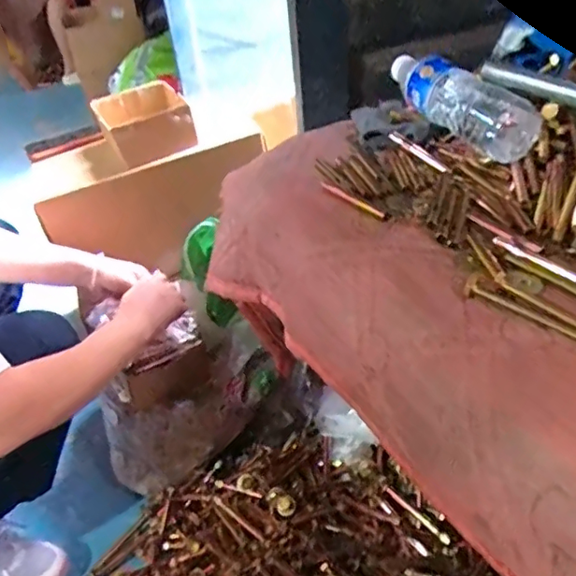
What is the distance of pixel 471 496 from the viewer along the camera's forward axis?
402 millimetres

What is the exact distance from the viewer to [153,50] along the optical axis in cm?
162.6

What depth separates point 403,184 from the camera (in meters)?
0.584

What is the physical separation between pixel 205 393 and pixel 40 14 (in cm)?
203.5

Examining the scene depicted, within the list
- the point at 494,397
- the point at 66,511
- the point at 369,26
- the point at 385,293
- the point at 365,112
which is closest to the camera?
the point at 494,397

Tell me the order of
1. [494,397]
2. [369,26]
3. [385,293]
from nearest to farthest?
[494,397], [385,293], [369,26]

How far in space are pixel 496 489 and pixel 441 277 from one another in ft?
0.587

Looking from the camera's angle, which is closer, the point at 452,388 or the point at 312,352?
the point at 452,388

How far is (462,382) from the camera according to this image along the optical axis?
42.3 centimetres

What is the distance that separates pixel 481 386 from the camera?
1.353ft

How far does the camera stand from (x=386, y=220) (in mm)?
555

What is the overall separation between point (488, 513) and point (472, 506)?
1.5cm

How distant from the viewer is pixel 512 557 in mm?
368

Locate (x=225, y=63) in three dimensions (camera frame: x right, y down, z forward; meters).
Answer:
(-0.180, -0.650, 1.624)

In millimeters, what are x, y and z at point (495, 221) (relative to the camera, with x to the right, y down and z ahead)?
(195, -63, 529)

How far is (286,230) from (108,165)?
0.419 m

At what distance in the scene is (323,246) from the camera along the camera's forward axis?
57.2 centimetres

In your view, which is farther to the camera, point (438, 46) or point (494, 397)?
point (438, 46)

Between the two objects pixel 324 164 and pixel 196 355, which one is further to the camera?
pixel 196 355

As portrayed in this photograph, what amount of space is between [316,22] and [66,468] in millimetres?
797

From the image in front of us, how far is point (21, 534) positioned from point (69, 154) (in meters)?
0.608

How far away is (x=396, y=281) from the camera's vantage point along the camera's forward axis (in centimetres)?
49.9

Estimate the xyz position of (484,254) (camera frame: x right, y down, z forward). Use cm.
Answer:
(17.4, -2.9, 49.8)
